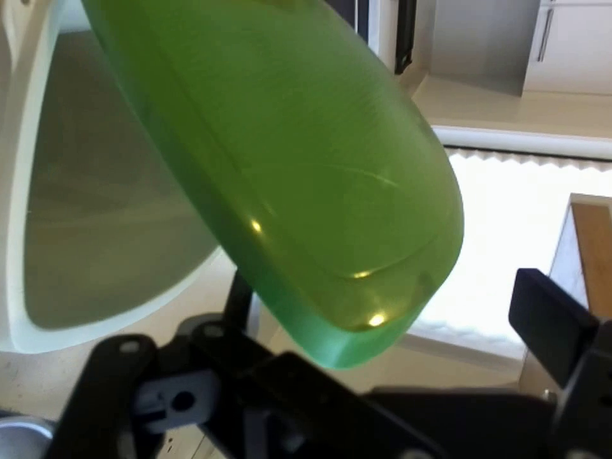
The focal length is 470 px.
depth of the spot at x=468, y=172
Approximately 161 cm

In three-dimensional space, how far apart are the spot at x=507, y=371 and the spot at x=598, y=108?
Approximately 134 cm

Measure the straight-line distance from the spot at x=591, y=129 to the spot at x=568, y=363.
Approximately 169 cm

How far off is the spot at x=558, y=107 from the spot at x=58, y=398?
Approximately 180 cm

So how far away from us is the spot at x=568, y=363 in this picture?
Approximately 13 cm

